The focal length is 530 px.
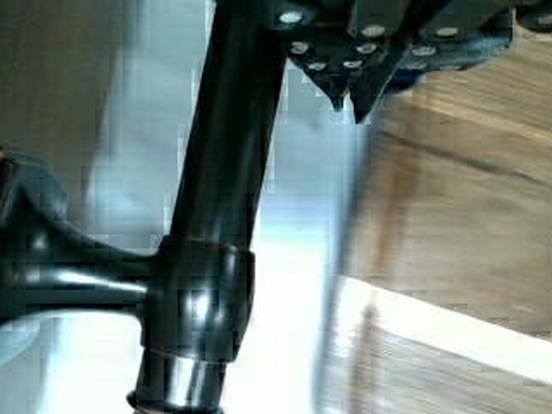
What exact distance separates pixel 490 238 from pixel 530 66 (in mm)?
74

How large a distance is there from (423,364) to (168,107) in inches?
5.48

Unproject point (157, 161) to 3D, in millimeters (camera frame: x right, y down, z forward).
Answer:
(-46, -18, 205)

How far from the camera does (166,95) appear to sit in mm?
209

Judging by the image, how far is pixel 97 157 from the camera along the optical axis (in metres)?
0.203

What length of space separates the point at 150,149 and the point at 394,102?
99 millimetres

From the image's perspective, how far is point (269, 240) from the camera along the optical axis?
0.205m

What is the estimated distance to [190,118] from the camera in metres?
0.208

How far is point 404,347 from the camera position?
0.205 meters

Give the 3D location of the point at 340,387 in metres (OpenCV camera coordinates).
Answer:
(0.024, 0.067, 0.201)

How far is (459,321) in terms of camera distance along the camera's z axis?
209 millimetres

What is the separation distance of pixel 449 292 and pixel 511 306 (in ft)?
0.080

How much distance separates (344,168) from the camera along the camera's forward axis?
211 mm

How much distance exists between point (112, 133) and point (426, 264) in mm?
132

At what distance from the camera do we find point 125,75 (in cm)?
20.8

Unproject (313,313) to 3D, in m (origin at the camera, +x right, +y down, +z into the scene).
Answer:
(0.014, 0.040, 0.203)

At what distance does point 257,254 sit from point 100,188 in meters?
0.065

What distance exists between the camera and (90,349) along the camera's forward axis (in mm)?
194
